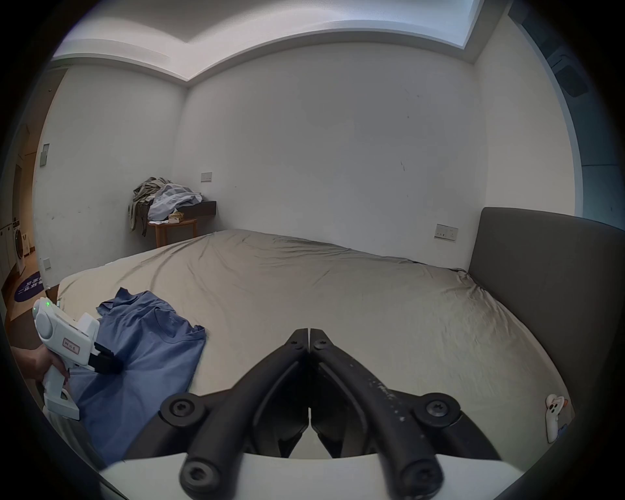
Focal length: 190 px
### i need the depth for point (285, 151)
133 centimeters.

### Has point (443, 284) got more than 61 centimeters of space between it and the camera?
Yes.

### Estimate, in the real 3D scene, the distance from point (285, 151) to point (386, 361).
148 centimeters.

### Would you say point (445, 312) sits under 20 centimeters away from the camera?
No.

### Camera-to-point (383, 96) range?
99 centimeters.

### Give the range difference of point (335, 225) relative to point (386, 361).
97 centimeters.

### Along the viewing direction, how far away is point (393, 270)?
99 centimeters.

### Please give distance of point (335, 225) from point (443, 284).
83 centimeters.

